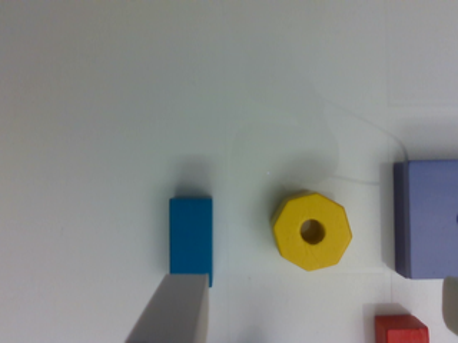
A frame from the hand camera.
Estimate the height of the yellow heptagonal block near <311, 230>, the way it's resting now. 2.9 cm
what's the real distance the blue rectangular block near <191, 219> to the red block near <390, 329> 15.2 cm
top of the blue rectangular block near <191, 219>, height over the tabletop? 2.7 cm
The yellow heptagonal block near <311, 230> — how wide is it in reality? 5.2 cm
